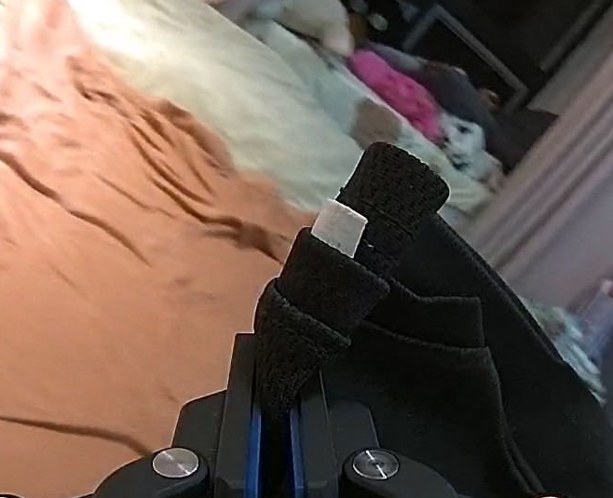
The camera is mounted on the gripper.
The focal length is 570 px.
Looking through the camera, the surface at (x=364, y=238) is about 4.1 inches away.
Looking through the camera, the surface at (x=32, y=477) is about 15.3 inches away.
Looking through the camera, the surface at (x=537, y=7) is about 96.0 inches away.
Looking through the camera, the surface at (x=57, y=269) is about 23.2 inches away.
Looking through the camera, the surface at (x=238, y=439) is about 3.4 inches away.
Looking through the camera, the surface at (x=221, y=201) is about 35.0 inches away.
